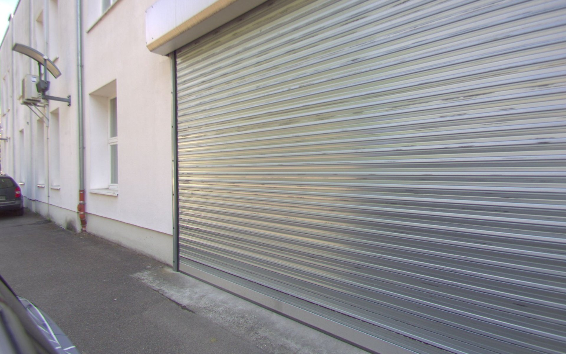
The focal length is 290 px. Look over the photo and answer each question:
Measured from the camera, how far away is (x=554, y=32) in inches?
65.5

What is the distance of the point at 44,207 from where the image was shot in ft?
32.0

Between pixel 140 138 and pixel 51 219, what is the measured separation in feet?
20.8

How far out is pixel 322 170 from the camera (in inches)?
106

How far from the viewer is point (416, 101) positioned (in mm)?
2134

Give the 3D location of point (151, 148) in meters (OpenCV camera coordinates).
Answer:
(-2.08, -0.44, 4.83)

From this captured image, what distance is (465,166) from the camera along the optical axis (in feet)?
6.41

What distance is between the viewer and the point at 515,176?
5.81 feet

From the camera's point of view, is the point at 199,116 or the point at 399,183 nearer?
the point at 399,183

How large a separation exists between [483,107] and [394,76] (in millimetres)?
621

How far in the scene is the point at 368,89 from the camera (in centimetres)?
239

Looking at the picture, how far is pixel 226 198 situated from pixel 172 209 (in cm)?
131

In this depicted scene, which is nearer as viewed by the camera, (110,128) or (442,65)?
(442,65)

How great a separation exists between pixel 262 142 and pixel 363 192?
1222 millimetres

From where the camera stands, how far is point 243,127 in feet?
11.1

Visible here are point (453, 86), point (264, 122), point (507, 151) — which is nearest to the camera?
point (507, 151)

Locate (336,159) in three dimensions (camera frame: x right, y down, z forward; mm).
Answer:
(513, -139, 2591)

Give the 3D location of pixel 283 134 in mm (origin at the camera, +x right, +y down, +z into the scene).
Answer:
(53, -401, 2964)

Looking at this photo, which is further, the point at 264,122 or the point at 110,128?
the point at 110,128

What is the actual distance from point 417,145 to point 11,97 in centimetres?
1833

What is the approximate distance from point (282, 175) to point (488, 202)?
5.64 feet

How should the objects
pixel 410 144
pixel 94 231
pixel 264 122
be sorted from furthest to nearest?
pixel 94 231
pixel 264 122
pixel 410 144

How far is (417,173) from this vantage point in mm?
2144
